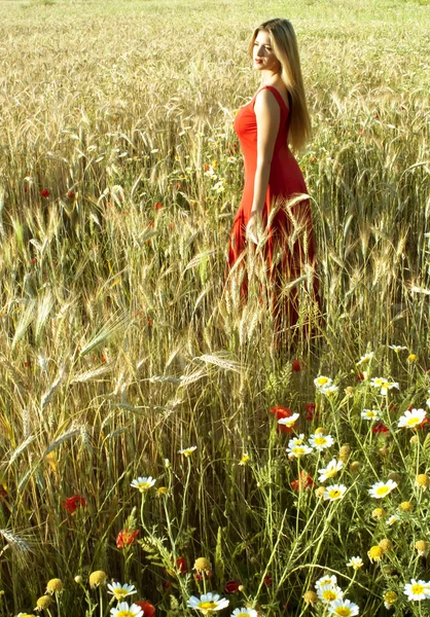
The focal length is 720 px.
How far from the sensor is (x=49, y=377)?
1.72 meters

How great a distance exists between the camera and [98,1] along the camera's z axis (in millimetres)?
33500

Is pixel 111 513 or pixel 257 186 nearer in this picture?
pixel 111 513

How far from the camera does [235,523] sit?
1.74 meters

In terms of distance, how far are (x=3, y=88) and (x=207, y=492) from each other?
16.6 ft

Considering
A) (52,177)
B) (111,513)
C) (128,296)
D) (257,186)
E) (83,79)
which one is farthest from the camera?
(83,79)

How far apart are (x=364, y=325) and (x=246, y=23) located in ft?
53.7

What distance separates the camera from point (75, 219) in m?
3.80

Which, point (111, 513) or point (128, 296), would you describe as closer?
point (111, 513)

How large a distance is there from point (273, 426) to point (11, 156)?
9.01ft

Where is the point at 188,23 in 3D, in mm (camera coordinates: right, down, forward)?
(-649, -7065, 17875)

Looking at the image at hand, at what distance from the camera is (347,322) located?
245 centimetres

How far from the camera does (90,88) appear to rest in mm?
6215

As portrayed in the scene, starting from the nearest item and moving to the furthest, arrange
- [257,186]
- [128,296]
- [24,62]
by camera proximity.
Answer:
[128,296]
[257,186]
[24,62]

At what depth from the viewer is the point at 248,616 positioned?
1226 millimetres

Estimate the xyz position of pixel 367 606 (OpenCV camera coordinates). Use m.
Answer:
(0.32, 0.63, 1.52)

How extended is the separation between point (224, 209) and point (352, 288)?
1.62 meters

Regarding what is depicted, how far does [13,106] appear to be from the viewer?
16.5 feet

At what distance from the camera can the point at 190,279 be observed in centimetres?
236

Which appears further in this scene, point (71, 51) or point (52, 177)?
point (71, 51)

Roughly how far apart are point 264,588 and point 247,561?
74mm

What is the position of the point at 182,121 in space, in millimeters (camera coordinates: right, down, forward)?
(-215, -1236, 4781)

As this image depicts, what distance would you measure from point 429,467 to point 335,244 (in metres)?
1.33
